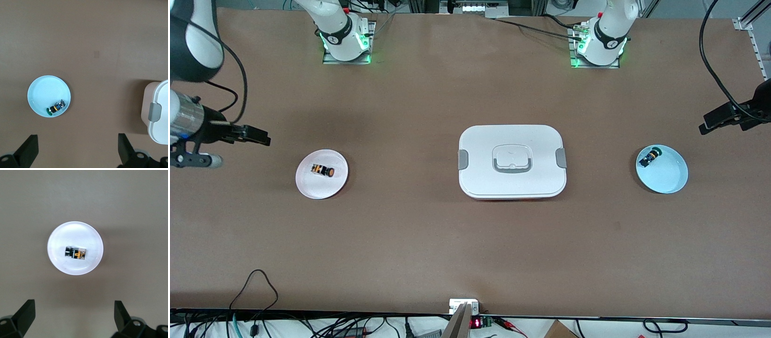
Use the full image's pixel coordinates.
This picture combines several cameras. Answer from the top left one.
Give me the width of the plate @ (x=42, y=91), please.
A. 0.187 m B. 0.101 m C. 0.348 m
A
